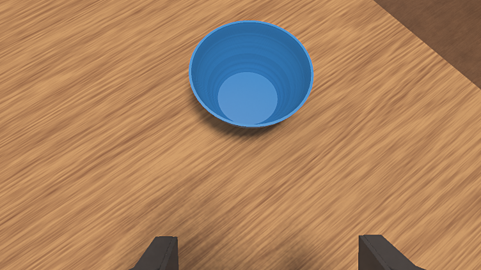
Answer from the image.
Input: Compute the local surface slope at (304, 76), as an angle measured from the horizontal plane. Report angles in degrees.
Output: approx. 70°
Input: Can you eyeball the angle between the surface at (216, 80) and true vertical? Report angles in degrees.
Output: approx. 27°
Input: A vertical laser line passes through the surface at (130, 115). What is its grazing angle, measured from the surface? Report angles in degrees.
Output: approx. 90°
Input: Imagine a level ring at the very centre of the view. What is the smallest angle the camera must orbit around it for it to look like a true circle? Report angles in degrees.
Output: approx. 22°
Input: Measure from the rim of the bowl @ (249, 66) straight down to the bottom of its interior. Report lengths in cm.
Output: approx. 4.2 centimeters
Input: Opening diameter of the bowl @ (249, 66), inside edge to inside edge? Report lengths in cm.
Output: approx. 8.6 centimeters
